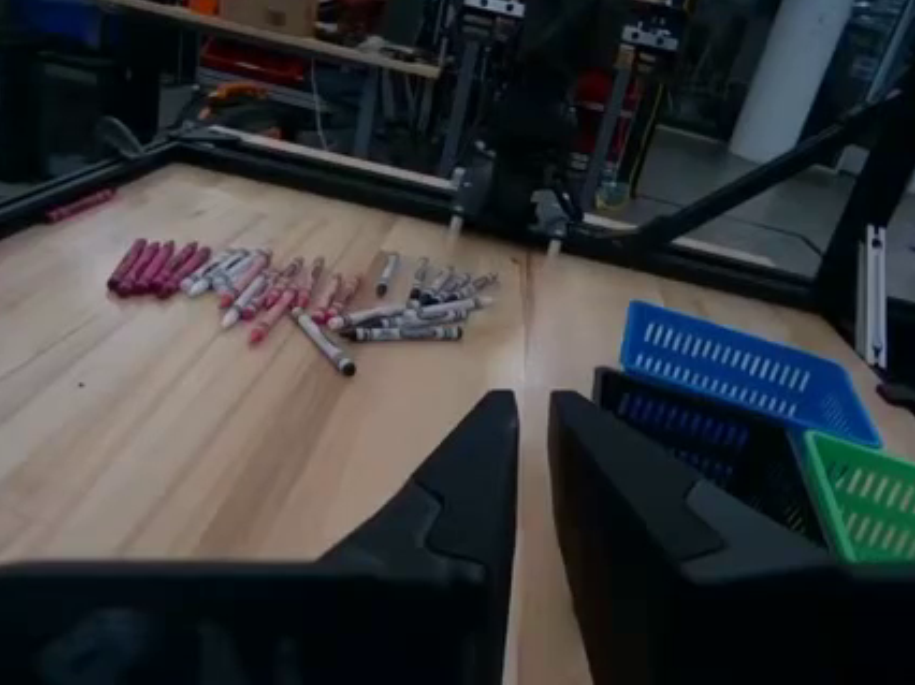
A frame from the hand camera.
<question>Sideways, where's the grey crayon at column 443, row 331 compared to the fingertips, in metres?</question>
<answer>left by 0.037 m</answer>
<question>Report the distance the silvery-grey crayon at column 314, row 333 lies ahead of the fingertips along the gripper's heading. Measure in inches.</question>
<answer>approximately 13.1 in</answer>
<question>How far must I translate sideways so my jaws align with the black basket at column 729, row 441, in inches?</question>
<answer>right by 5.2 in</answer>
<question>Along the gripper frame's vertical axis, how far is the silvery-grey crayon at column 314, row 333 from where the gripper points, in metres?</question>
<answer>down by 0.122 m</answer>
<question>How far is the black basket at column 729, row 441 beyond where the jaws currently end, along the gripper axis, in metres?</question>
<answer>approximately 0.248 m</answer>
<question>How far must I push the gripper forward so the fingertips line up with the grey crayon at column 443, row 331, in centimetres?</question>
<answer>approximately 37.6 cm</answer>
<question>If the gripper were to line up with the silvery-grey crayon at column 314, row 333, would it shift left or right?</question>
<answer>left</answer>
